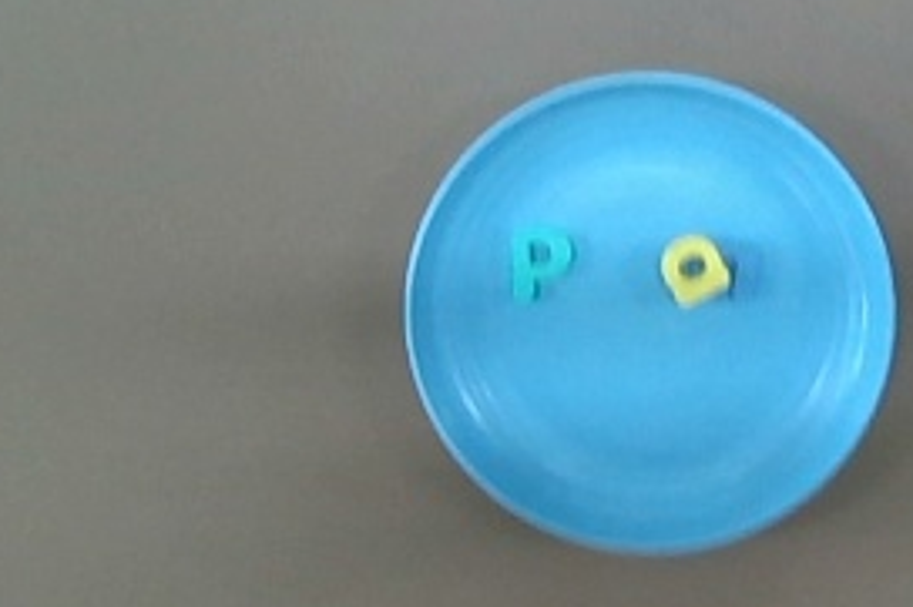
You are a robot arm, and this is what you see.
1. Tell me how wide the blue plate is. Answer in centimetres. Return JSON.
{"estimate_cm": 19.6}
